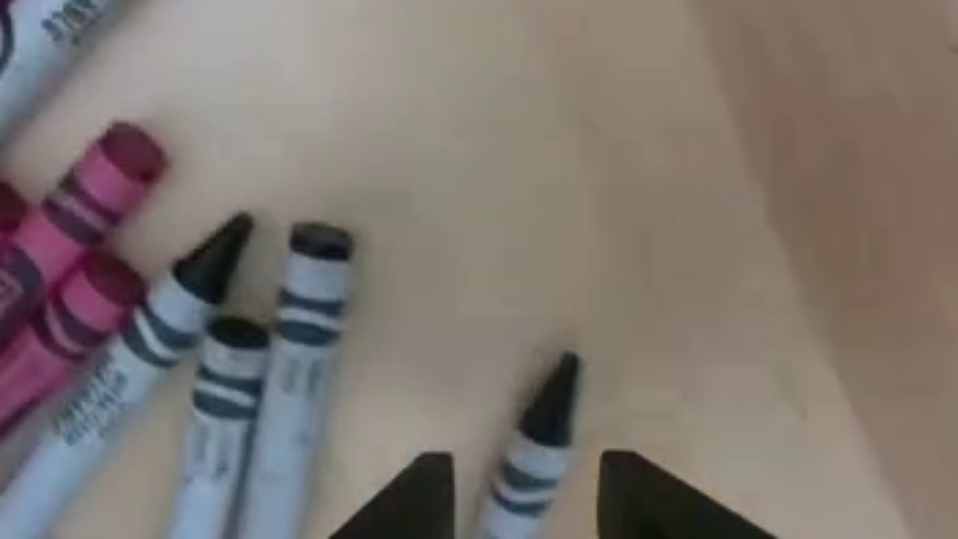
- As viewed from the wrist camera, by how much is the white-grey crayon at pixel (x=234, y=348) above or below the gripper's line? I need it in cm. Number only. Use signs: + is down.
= -1.4
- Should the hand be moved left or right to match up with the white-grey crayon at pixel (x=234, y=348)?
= left
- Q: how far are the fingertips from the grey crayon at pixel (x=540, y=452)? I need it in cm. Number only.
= 1.1
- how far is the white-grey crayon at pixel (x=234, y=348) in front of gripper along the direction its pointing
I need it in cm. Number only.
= 1.0
